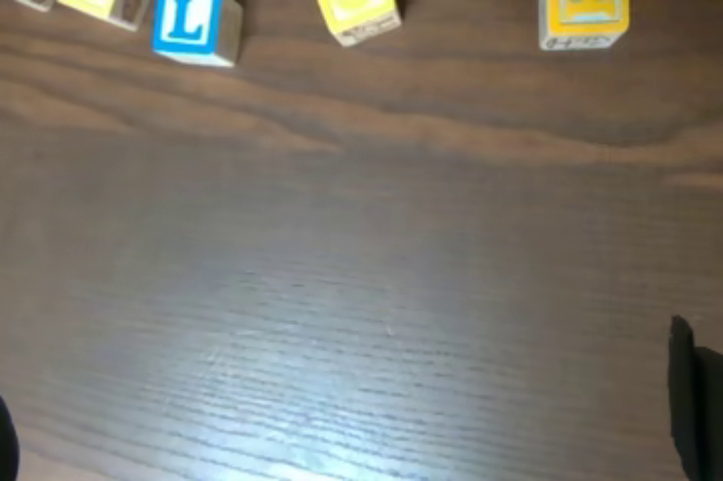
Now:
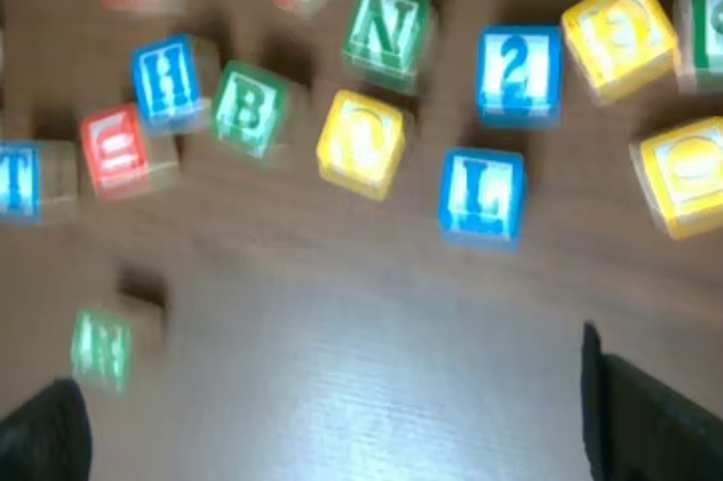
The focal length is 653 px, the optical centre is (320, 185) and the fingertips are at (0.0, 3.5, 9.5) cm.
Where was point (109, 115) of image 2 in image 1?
out of view
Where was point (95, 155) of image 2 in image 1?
out of view
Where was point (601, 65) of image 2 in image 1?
out of view
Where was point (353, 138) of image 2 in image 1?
out of view
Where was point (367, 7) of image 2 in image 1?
out of view
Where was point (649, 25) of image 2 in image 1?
out of view
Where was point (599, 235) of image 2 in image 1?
[302, 70]
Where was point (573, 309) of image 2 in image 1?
[281, 137]
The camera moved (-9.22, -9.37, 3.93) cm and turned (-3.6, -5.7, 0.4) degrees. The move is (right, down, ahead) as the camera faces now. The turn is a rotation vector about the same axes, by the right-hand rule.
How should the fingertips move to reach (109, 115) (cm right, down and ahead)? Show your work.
Same point in image 1: out of view, so can't triangulate
Depth by eye: about 29.8 cm
Right of the camera = (x - centre x) * depth / focal length = (109 - 320) * 29.8 / 653 = -9.6 cm
Down from the camera = (y - centre y) * depth / focal length = (115 - 185) * 29.8 / 653 = -3.2 cm
From the fingertips = (right, down, depth) - fingertips = (-9.6, -3.2, 29.8) - (0.0, 3.5, 9.5) = (-9.6, -6.7, 20.3) cm
Between the fingers? no
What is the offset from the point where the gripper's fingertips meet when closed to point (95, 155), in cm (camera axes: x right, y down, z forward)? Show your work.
Same point in image 1: out of view, so can't triangulate
Depth by eye: about 30.3 cm
Right of the camera = (x - centre x) * depth / focal length = (95 - 320) * 30.3 / 653 = -10.4 cm
Down from the camera = (y - centre y) * depth / focal length = (155 - 185) * 30.3 / 653 = -1.4 cm
From the fingertips = (right, down, depth) - fingertips = (-10.4, -1.4, 30.3) - (0.0, 3.5, 9.5) = (-10.4, -4.9, 20.8) cm
Between the fingers? no
